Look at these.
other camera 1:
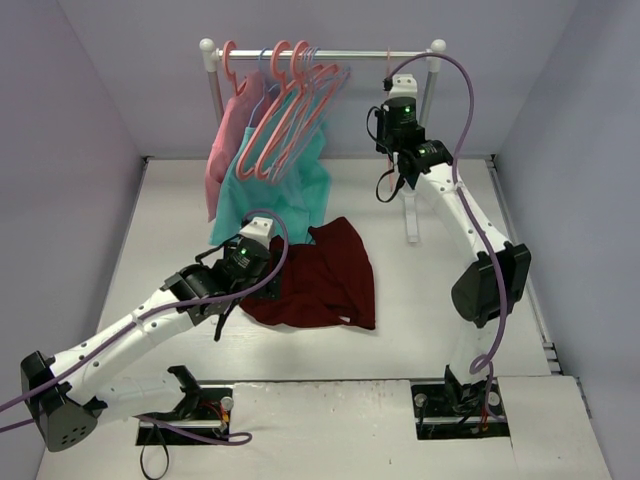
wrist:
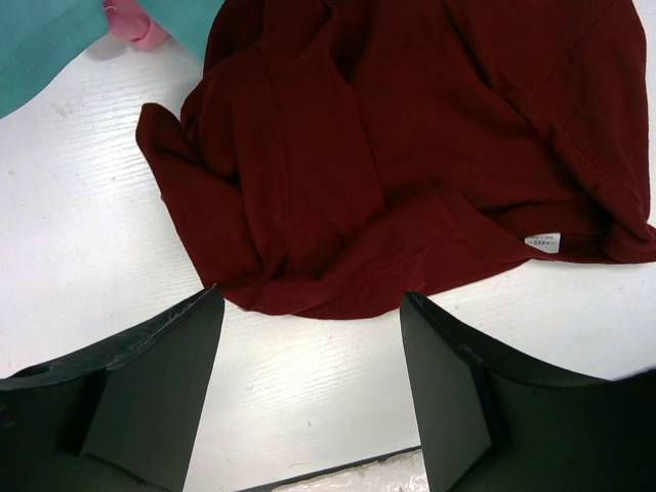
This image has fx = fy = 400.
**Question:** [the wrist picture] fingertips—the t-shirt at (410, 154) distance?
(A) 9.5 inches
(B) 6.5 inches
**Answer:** B

